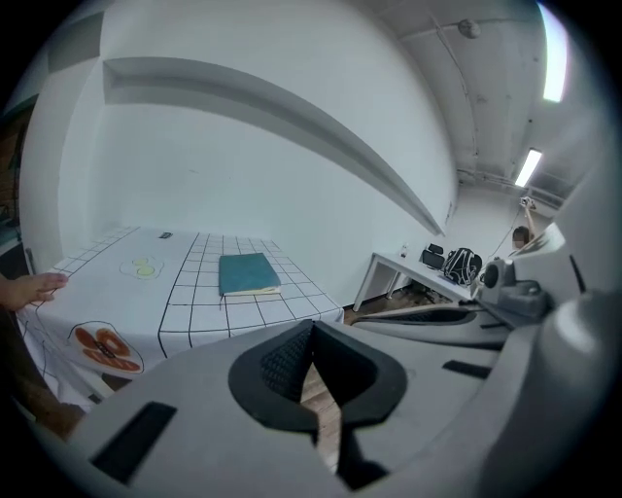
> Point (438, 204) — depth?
202.9 cm
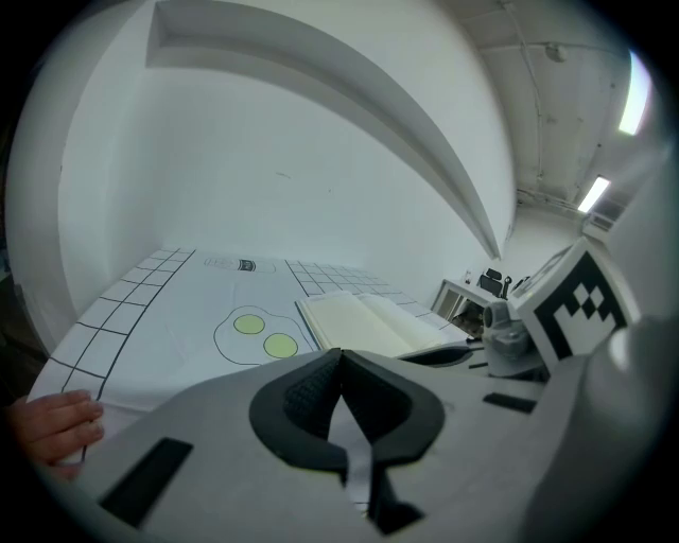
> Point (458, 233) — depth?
125.8 cm
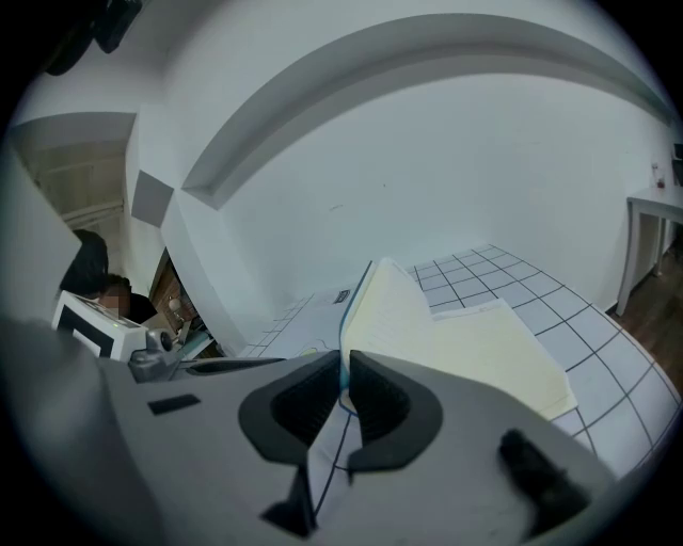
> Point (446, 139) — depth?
35.4 cm
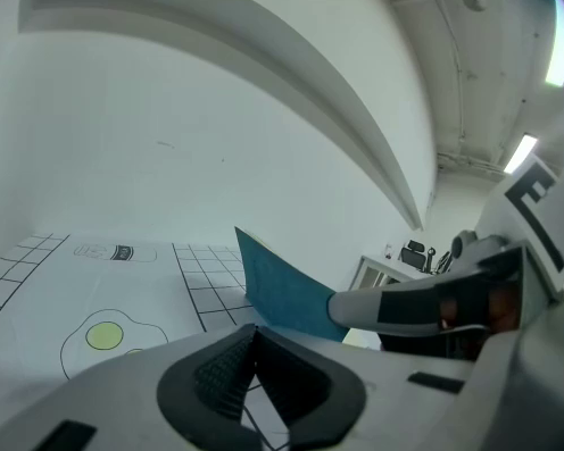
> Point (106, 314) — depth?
13.7 cm
